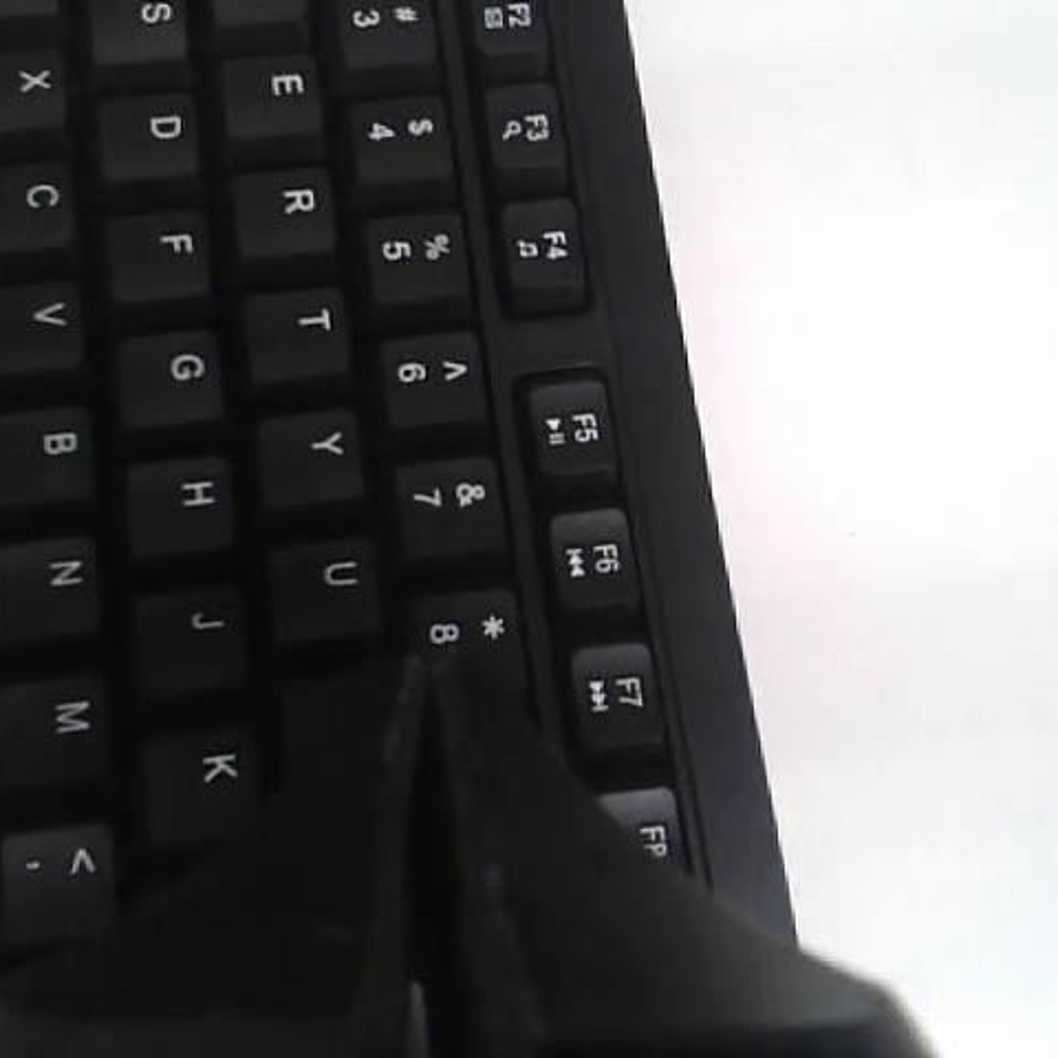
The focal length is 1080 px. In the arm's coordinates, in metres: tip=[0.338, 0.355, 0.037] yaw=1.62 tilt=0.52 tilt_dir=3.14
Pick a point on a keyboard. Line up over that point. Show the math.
Keyboard: pixel (190, 358)
Where the gripper would land: (413, 767)
Offset right in the picture ≈ -0.033 m
Offset up in the picture ≈ 0.057 m
Picture right, in the arm's axes = (cos(yaw), sin(yaw)) = (cos(1.62), sin(1.62)) = (-0.049, 0.999)
Picture up, in the arm's axes = (-sin(yaw), cos(yaw)) = (-0.999, -0.049)
Move = offset right × picture right + offset up × picture up = -0.033 × (-0.049, 0.999) + 0.057 × (-0.999, -0.049) = (-0.055, -0.036) m
Goal = tip + move = (0.338, 0.355) + (-0.055, -0.036) = (0.283, 0.319) m
Distance to move = √((-0.055)² + (-0.036)²) = 0.066 m
Already lined up (within 0.02 m)? 0.066 ≥ 0.02, so no
